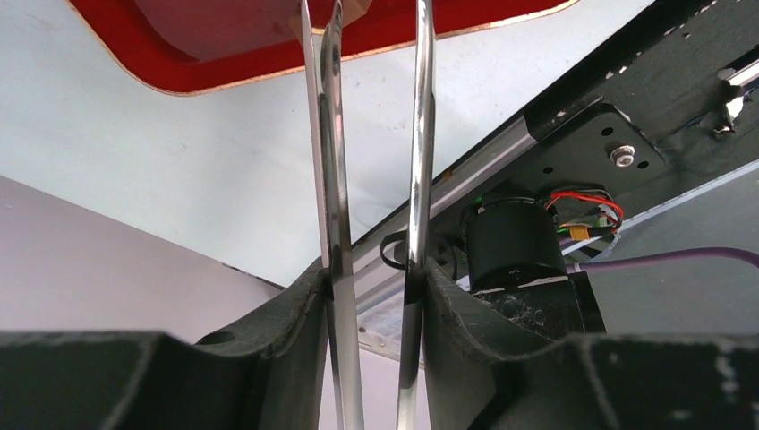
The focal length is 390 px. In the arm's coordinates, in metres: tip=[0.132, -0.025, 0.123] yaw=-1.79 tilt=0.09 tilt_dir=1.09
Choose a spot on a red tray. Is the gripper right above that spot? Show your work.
Red tray: pixel (196, 47)
Spot straight below the gripper: (395, 94)
Error right in the picture ≈ -0.112 m
Error up in the picture ≈ 0.024 m
Picture right, in the arm's axes = (cos(yaw), sin(yaw)) = (cos(-1.79), sin(-1.79)) = (-0.217, -0.976)
Picture up, in the arm's axes = (-sin(yaw), cos(yaw)) = (0.976, -0.217)
Move = error right × picture right + error up × picture up = -0.112 × (-0.217, -0.976) + 0.024 × (0.976, -0.217) = (0.048, 0.104) m
New position = tip + move = (0.132, -0.025) + (0.048, 0.104) = (0.180, 0.079) m
Distance to move = √(0.048² + 0.104²) = 0.115 m
Lined up (within 0.02 m)? 0.115 ≥ 0.02, so no
